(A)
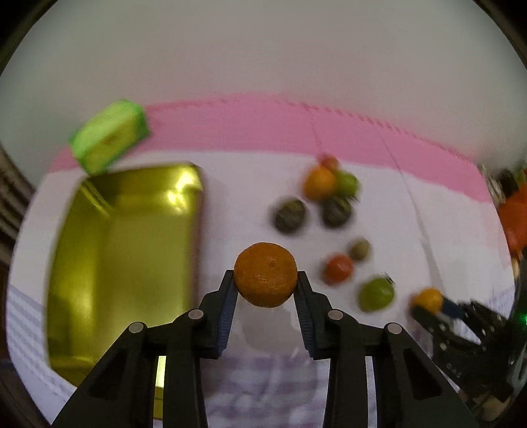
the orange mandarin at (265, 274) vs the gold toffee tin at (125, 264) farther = The gold toffee tin
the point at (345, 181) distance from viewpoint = 8.6 inches
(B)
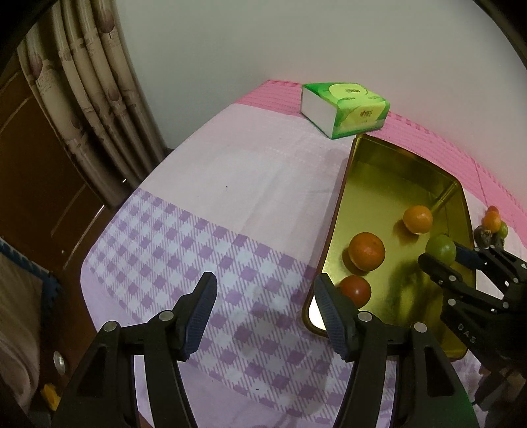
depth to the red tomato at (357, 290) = 5.8 inches
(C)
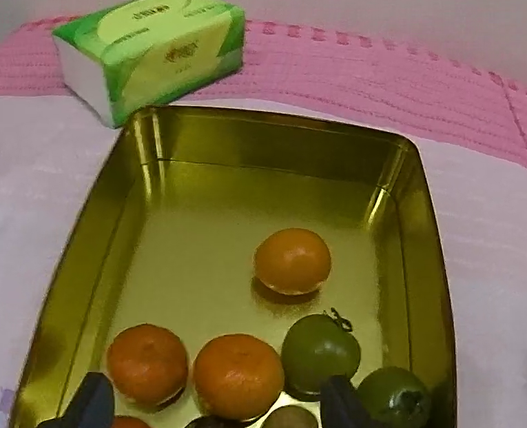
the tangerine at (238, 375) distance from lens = 6.5 inches
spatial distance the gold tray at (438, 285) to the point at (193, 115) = 6.7 inches
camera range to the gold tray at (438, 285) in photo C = 7.4 inches
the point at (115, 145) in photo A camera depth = 9.1 inches
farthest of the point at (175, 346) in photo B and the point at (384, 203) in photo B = The point at (384, 203) in photo B
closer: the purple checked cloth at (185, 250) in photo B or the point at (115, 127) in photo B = The purple checked cloth at (185, 250) in photo B
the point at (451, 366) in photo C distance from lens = 6.2 inches
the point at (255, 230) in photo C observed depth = 9.9 inches
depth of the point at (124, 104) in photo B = 24.9 inches
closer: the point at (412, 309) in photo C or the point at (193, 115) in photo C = The point at (412, 309) in photo C
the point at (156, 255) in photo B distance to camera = 7.8 inches
